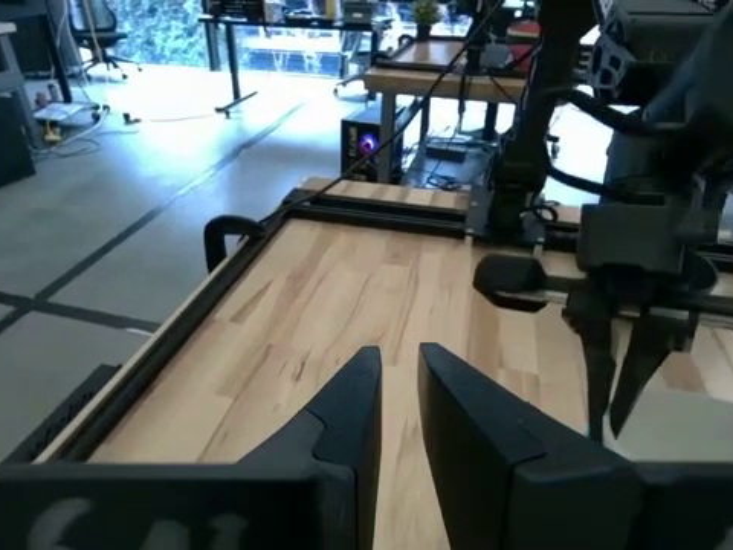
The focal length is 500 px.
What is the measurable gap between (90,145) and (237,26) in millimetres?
2056

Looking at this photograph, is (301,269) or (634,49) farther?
(301,269)

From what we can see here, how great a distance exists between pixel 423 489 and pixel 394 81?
183.0cm

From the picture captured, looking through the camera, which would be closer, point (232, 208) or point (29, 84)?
point (232, 208)

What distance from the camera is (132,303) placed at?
2072 millimetres

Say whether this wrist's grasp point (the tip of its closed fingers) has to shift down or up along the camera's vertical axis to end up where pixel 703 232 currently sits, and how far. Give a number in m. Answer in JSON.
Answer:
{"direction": "up", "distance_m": 0.041}

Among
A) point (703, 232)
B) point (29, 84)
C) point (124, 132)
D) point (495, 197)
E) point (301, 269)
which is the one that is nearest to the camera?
point (703, 232)

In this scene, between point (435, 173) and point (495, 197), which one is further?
point (435, 173)

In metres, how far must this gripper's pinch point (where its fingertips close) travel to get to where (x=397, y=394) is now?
0.429

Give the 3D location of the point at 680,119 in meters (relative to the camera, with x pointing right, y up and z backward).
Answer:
(0.163, 0.081, -0.261)

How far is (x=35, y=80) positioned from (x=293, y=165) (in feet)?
9.925

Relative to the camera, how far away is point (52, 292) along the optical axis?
2.117m

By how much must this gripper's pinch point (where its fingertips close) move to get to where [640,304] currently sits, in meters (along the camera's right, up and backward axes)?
(0.153, 0.003, -0.182)

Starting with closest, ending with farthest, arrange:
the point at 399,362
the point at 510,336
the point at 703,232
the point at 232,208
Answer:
1. the point at 703,232
2. the point at 399,362
3. the point at 510,336
4. the point at 232,208

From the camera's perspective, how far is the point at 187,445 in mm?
458

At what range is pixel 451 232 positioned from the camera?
827 millimetres

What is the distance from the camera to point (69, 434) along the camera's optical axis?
0.447 metres

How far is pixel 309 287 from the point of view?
27.11 inches

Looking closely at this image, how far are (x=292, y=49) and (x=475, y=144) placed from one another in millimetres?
2758

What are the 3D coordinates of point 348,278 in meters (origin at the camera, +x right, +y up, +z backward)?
(-0.026, -0.006, -0.711)

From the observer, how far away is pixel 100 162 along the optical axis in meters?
3.457

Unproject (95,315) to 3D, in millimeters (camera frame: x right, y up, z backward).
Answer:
(-1117, -167, -1991)

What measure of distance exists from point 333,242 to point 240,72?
5121mm

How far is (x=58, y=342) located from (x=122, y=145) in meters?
2.380

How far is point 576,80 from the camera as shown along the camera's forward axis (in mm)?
597

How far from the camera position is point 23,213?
277.0 cm

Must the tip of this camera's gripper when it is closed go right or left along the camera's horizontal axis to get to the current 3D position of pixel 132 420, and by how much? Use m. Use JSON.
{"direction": "left", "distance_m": 0.239}
